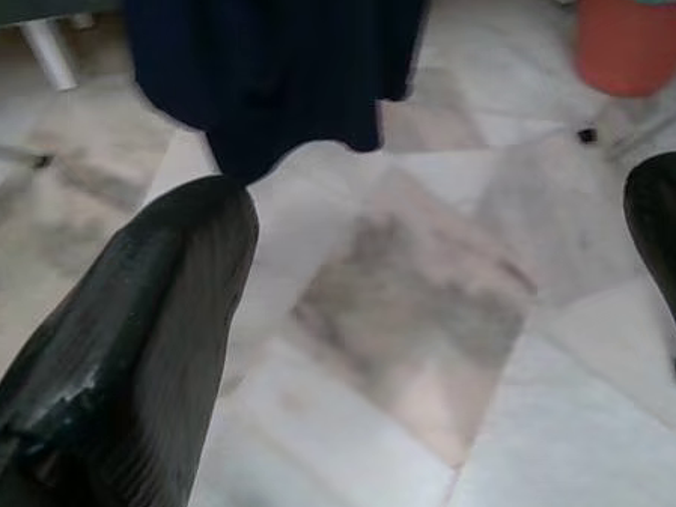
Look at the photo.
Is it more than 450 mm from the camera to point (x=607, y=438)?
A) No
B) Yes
B)
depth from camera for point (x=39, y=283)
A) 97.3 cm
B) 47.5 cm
A)
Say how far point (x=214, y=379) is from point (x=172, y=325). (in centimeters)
2.1 cm
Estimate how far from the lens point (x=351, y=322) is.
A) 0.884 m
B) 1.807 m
A)
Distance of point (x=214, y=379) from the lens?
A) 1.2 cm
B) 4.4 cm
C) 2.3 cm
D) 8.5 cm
D)
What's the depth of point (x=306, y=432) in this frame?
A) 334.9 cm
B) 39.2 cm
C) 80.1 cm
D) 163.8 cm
C)
